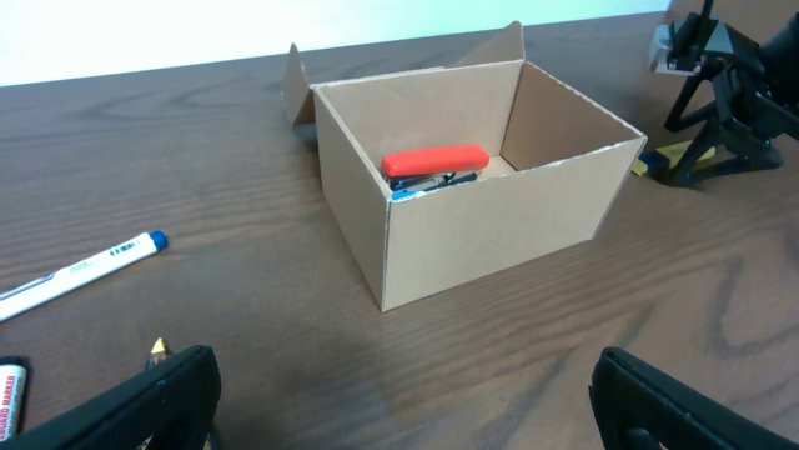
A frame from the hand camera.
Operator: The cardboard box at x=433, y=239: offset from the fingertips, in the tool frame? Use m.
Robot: right by 0.019 m; down by 0.040 m; forward by 0.140 m
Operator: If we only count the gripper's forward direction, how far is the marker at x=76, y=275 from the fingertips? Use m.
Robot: 0.152 m
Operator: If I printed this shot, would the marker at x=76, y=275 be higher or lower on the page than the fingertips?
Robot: higher
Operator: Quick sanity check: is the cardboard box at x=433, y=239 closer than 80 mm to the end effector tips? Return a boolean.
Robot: false
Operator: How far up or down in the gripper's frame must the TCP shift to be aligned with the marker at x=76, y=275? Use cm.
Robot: down by 7.4 cm
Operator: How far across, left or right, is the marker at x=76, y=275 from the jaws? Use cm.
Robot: left by 21.5 cm
